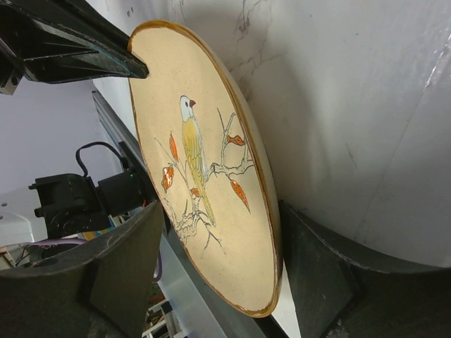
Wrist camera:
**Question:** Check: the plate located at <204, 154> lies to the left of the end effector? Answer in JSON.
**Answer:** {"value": true}

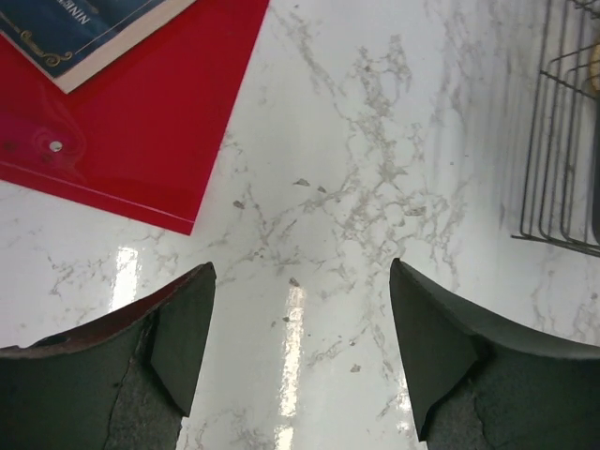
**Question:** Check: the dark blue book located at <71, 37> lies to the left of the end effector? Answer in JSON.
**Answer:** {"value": true}

